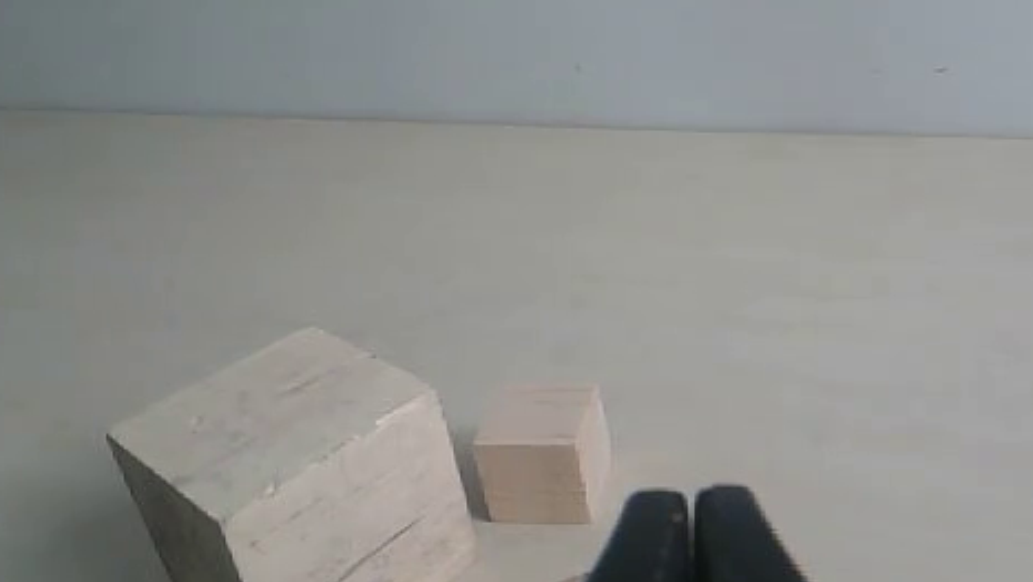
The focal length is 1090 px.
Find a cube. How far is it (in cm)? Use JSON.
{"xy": [295, 481], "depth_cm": 34.0}
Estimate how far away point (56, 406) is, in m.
0.529
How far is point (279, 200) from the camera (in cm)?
72.1
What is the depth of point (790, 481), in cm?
42.2
